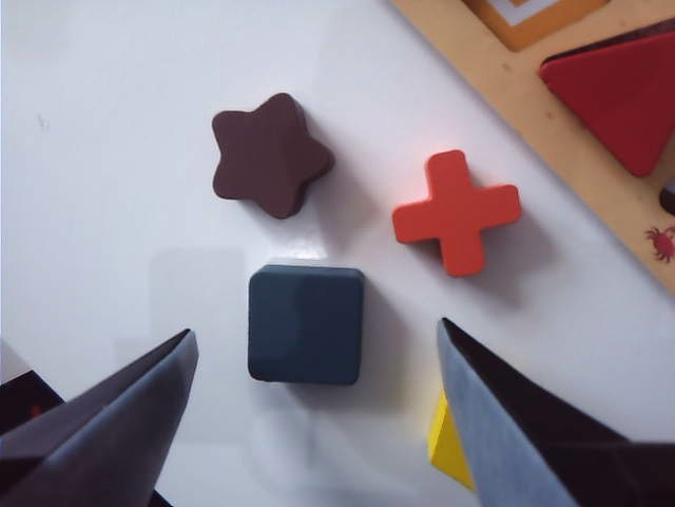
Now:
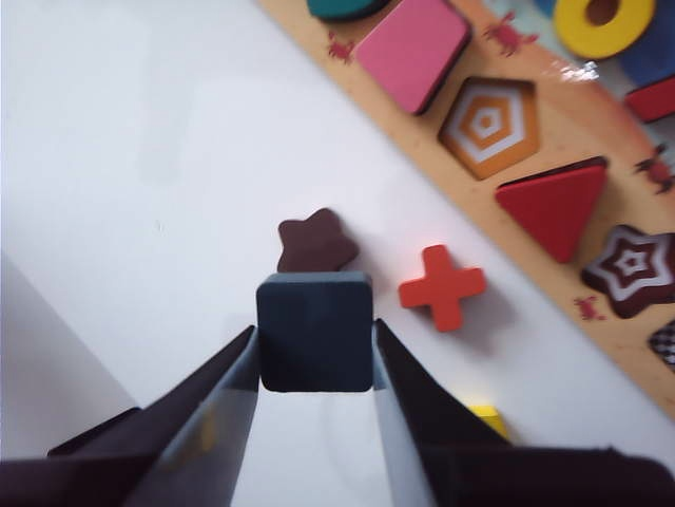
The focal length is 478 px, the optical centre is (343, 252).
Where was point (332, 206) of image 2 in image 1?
[293, 90]
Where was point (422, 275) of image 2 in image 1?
[427, 196]
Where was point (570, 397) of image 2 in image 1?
[623, 364]
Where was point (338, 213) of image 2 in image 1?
[301, 102]
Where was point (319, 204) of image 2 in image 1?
[274, 87]
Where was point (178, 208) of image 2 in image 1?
[70, 98]
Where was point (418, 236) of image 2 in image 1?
[420, 138]
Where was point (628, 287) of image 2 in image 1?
out of view
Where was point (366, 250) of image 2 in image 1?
[344, 160]
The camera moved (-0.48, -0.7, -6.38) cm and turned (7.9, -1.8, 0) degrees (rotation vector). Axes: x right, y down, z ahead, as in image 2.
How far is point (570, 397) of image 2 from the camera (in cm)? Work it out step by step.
In image 1: (623, 364)
Lens distortion: small
Corrected for the turn = (623, 364) rotated by (-7.9, 1.8, 0) degrees = (657, 439)
Shift in x = 657 − 570 = 87 px
Pixels from centre = 657 − 343 = 314 px
Depth = (focal length × move right − pixels from centre × move ahead) / shift = (478 × (-0.48) − 314 × (-6.38)) / 87 = (-229.44 − (-2003.32)) / 87 = 1773.88 / 87 = 20.4 cm
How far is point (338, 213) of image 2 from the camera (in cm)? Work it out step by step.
In image 1: (301, 102)
Lens distortion: small
Corrected for the turn = (301, 102) rotated by (-7.9, 1.8, 0) degrees = (317, 172)
Shift in y = 172 − 213 = -41 px
Pixels from centre = 172 − 252 = -80 px
Depth = (focal length × move down − pixels from centre × move ahead) / shift = (478 × (-0.7) − (-80) × (-6.38)) / (-41) = (-334.6 − 510.4) / (-41) = -845 / (-41) = 20.6 cm
